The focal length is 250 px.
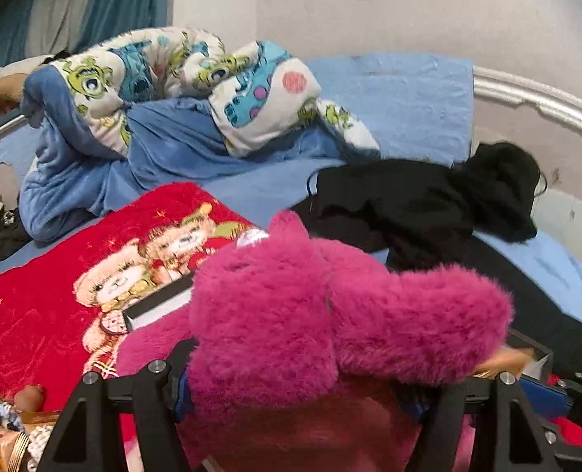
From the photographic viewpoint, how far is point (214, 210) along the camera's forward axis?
1.441 ft

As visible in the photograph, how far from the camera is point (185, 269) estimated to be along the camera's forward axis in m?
0.302

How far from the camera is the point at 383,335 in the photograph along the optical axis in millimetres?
57

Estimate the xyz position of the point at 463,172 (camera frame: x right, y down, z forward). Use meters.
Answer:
(0.272, -0.105, 0.323)

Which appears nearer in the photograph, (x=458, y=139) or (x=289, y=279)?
(x=289, y=279)

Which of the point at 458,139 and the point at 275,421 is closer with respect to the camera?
the point at 275,421

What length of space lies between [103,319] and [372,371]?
11.88 inches

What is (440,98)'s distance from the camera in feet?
1.868

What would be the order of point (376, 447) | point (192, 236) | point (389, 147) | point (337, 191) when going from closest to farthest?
1. point (376, 447)
2. point (192, 236)
3. point (337, 191)
4. point (389, 147)

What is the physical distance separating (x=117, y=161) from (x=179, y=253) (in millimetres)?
490

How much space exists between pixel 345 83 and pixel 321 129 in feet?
0.723

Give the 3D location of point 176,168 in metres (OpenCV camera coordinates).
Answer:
(-0.325, -0.194, 0.644)

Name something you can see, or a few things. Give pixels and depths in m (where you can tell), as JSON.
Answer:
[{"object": "red blanket", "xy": [30, 317]}, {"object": "pink plush toy", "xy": [297, 309], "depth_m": 0.063}]

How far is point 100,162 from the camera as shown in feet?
1.811

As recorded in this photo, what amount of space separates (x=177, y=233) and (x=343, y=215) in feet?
0.893

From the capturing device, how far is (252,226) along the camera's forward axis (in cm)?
38.4

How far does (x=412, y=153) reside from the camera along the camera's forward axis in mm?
717

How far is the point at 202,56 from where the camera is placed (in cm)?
73.5
